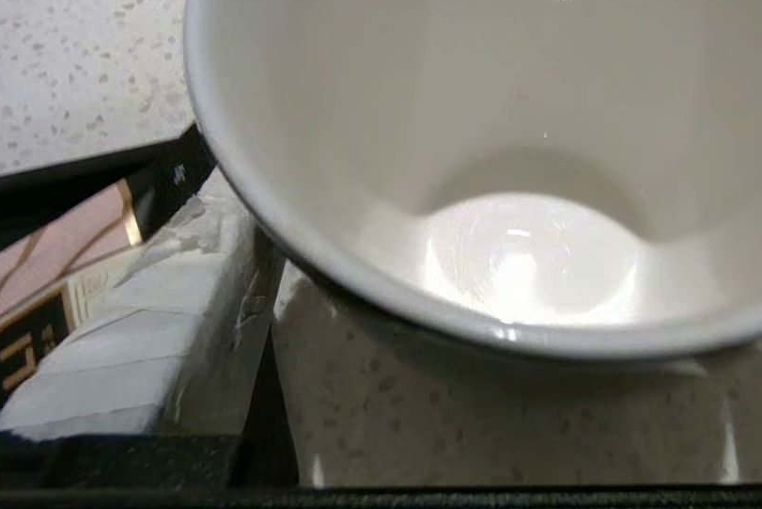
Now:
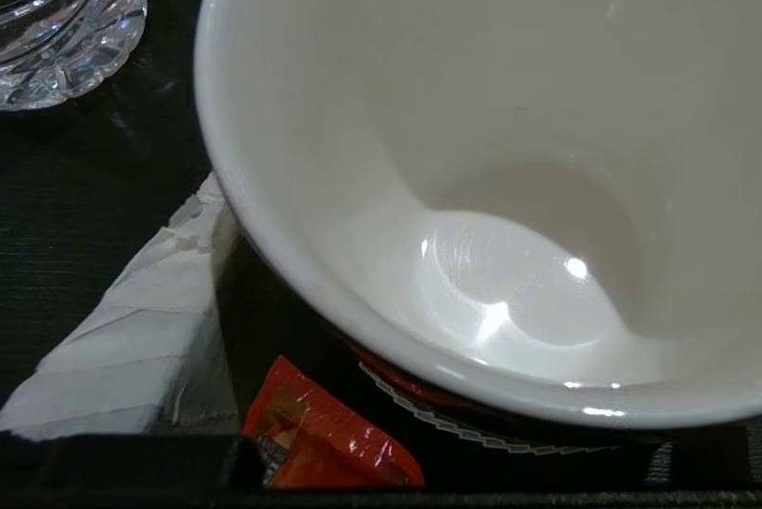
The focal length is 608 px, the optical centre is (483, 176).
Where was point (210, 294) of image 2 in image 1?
on the gripper
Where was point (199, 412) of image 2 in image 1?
on the gripper
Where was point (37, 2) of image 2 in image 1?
out of view
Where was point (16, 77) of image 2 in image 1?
out of view
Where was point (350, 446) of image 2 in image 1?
out of view
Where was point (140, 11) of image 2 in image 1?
out of view
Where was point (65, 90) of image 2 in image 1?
out of view
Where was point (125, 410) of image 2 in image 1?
on the gripper
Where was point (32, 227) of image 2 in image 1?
out of view
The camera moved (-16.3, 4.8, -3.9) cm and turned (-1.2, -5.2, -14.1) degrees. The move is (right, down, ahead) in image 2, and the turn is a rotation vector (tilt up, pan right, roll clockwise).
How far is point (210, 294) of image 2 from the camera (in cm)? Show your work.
Same point in image 1: it moves with the camera, so can't triangulate
Estimated depth ≈ 7.5 cm
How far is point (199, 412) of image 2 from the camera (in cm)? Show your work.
Same point in image 1: it moves with the camera, so can't triangulate
Estimated depth ≈ 6.9 cm
